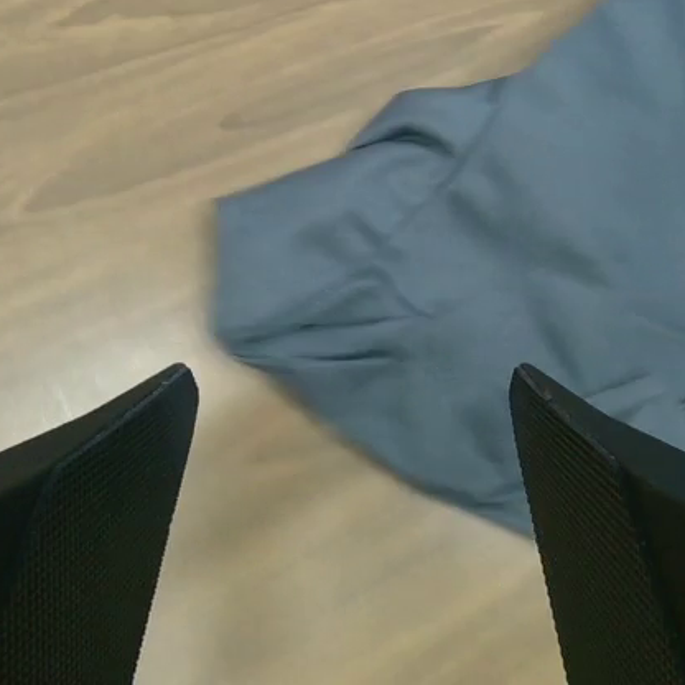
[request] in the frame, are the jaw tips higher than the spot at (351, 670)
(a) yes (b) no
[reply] (a) yes
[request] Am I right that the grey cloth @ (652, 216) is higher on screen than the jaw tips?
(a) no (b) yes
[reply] (b) yes
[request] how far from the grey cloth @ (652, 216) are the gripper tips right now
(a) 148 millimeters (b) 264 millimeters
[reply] (b) 264 millimeters
